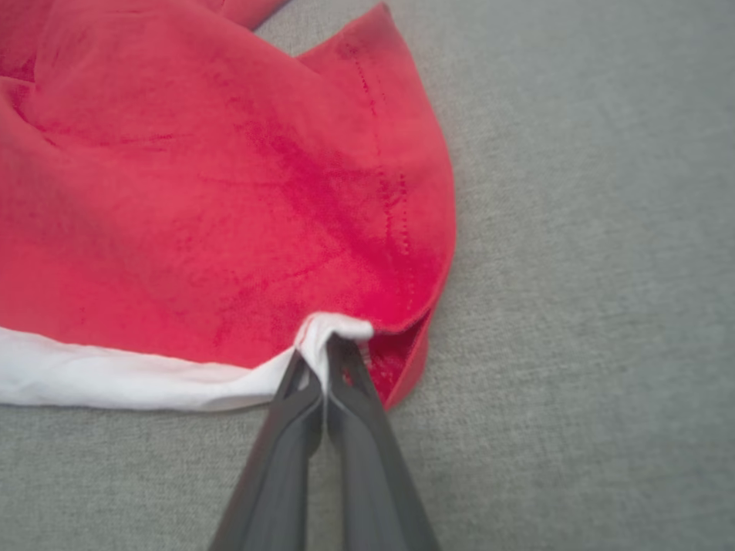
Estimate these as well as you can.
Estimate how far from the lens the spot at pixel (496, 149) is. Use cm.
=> 12.2 centimetres
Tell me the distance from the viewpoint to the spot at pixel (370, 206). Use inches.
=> 4.4 inches
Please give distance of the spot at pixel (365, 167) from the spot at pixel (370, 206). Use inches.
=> 0.5 inches
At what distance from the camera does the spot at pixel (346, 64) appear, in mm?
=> 133 millimetres
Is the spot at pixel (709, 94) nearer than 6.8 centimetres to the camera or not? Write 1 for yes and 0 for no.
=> 0
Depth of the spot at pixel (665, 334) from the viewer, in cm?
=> 9.7 centimetres
